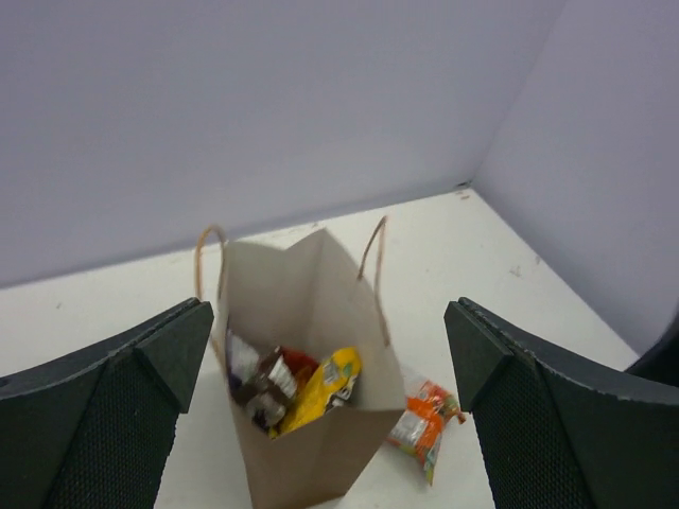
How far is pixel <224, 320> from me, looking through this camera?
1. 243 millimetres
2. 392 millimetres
2
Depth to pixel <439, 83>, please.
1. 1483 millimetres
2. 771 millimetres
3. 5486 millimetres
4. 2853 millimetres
2
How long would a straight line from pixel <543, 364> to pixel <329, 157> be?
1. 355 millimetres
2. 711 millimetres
2
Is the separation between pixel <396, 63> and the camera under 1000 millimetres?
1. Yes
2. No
1
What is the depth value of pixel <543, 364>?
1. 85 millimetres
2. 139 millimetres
1
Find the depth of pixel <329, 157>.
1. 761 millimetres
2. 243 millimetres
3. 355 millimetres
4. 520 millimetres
1
